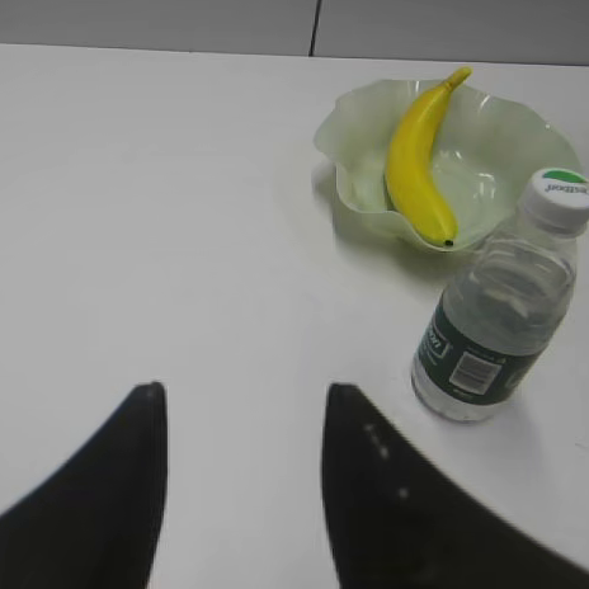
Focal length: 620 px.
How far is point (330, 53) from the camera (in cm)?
70.9
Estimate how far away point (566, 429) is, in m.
0.399
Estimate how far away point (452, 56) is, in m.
0.711
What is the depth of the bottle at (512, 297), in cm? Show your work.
Actual size: about 5.5 cm
Endpoints: (468, 265), (556, 329)
Apparent size = sqrt((556 - 468)^2 + (329 - 265)^2) = 109 px
Distance from the camera = focal length * actual size / apparent size = 620 * 5.5 / 109 = 31.3 cm
